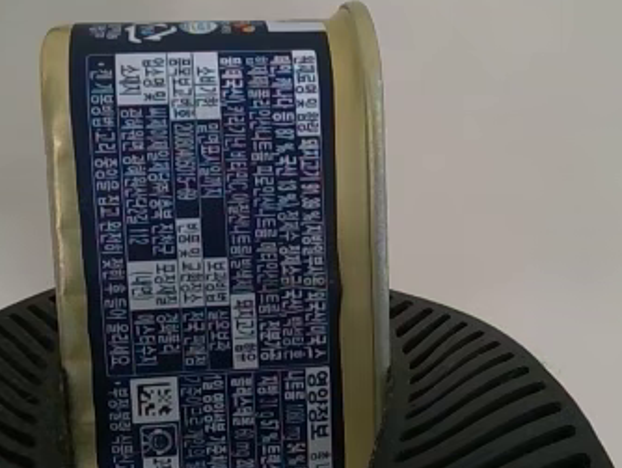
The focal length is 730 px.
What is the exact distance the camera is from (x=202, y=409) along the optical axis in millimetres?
99

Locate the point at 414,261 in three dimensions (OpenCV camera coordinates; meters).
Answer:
(0.031, 0.009, 0.220)

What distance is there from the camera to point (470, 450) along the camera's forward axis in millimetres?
85

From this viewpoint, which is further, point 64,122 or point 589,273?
point 589,273

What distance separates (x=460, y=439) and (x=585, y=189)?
0.179 metres

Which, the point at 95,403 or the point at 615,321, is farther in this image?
the point at 615,321

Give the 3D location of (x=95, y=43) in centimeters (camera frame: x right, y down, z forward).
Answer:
(-2.8, -2.5, 9.7)

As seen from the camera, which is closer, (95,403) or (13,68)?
(95,403)

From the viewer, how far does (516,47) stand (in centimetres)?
23.2

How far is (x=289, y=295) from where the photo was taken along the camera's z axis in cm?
10.0

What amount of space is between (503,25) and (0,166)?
152mm

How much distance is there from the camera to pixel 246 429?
10.0 cm

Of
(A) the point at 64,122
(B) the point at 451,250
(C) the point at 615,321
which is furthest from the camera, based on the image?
(C) the point at 615,321

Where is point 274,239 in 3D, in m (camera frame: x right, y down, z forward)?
(-0.005, 0.001, 0.100)

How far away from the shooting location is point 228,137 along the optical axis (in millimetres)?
99

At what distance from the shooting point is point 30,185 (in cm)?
18.7

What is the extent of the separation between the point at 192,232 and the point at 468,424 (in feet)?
0.143

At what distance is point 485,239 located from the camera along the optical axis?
23.0 centimetres

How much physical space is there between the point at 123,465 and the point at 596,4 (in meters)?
0.215

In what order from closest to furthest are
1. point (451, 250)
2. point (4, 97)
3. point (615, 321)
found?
point (4, 97) → point (451, 250) → point (615, 321)

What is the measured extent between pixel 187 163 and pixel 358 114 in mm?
24

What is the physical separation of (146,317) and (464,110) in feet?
0.498

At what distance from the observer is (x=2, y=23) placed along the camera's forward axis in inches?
7.33
